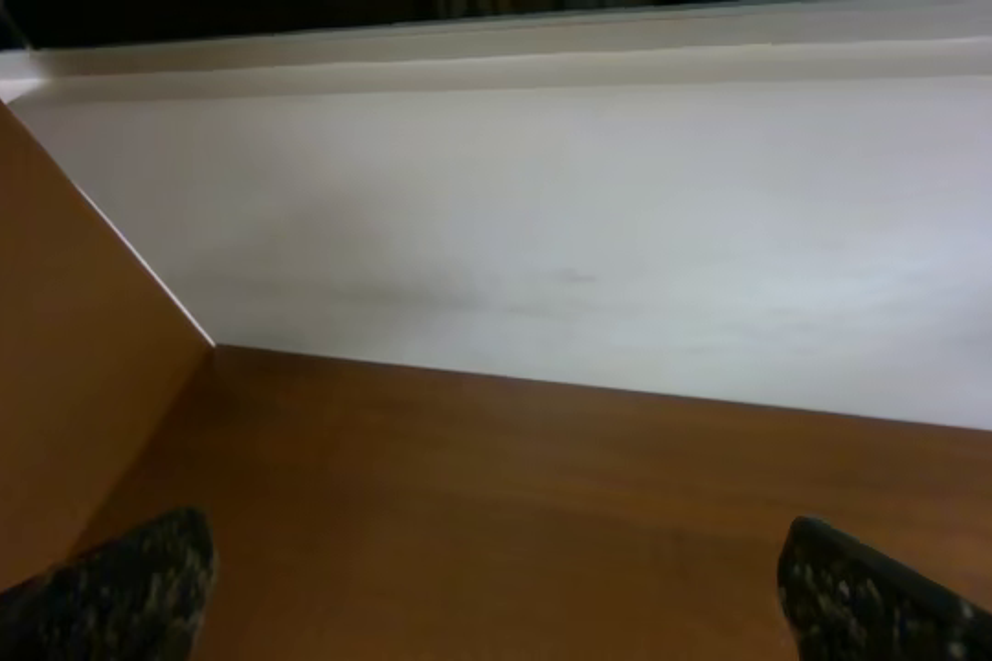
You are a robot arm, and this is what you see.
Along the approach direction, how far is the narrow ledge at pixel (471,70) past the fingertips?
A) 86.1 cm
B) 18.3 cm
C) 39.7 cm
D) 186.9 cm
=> C
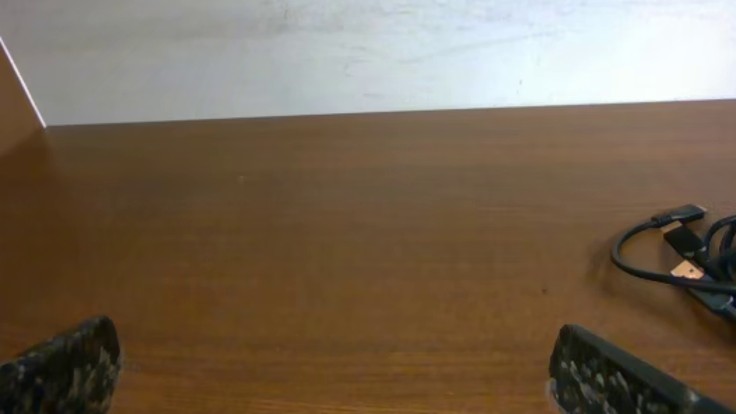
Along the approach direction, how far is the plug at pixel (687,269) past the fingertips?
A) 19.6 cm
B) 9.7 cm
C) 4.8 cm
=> A
